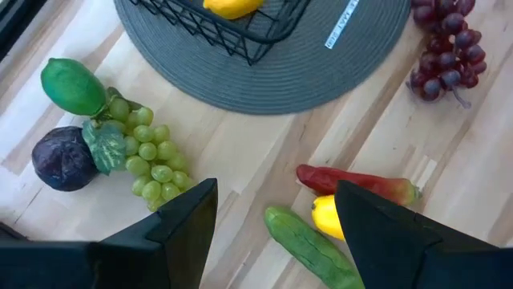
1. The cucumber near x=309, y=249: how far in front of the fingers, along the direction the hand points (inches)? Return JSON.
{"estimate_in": 4.6}
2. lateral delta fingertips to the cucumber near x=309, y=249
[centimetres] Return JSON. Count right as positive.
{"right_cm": 4.2}
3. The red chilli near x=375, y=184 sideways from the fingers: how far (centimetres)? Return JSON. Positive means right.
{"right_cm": 11.4}
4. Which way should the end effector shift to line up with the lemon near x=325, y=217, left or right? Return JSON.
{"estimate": "right"}
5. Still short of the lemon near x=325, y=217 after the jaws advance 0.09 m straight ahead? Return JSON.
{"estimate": true}
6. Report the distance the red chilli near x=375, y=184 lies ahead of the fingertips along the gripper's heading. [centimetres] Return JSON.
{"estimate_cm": 14.8}
